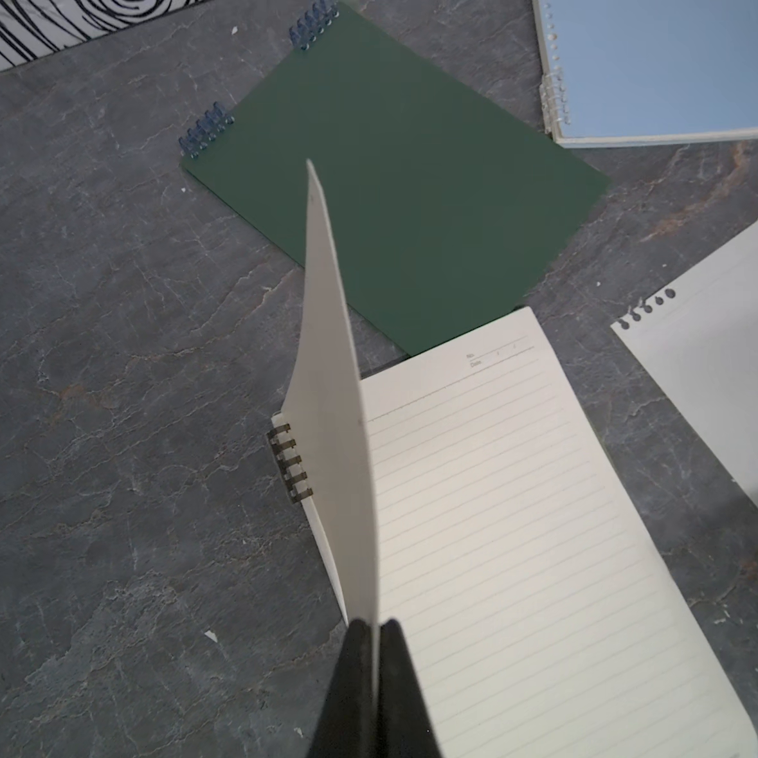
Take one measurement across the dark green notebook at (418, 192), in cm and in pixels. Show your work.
Real size ≈ 26.4 cm
Opposite edges: (272, 72), (532, 286)
Size in pixels = √((532 − 272)² + (286 − 72)²) = 337 px
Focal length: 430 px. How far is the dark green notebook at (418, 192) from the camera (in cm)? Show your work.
Depth = focal length × real size / size in pixels = 430 × 26.4 / 337 = 33.7 cm
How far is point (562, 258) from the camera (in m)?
0.300
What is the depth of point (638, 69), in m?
0.325
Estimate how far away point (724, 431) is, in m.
0.266
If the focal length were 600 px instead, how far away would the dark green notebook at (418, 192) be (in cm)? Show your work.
Depth = focal length × real size / size in pixels = 600 × 26.4 / 337 = 47.0 cm
